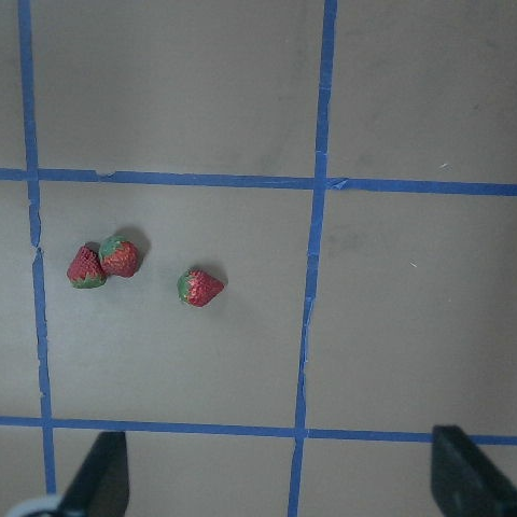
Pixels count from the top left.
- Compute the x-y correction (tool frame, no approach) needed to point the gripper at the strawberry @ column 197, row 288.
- Left by 0.049 m, up by 0.008 m
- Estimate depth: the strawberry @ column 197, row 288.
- Approximately 0.416 m
